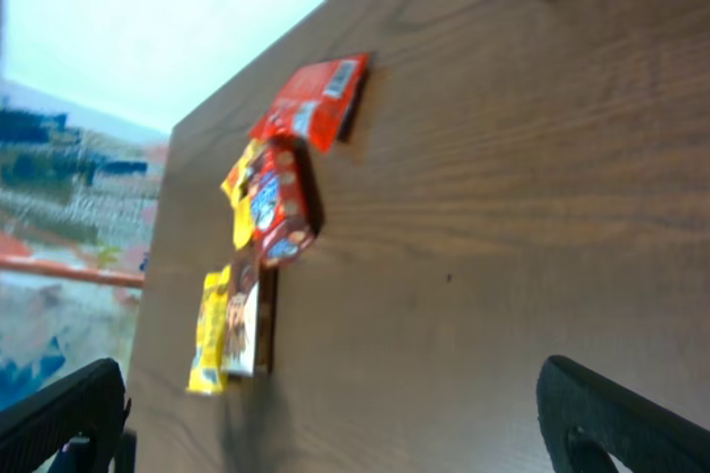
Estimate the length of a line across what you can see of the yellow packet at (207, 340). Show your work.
Physical span: about 17.3 cm
Endpoints: (206, 393), (210, 274)
Span in pixels = sqrt((210 - 206)^2 + (393 - 274)^2) = 119 px
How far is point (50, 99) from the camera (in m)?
1.069
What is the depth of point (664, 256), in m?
0.218
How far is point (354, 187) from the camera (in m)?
0.429
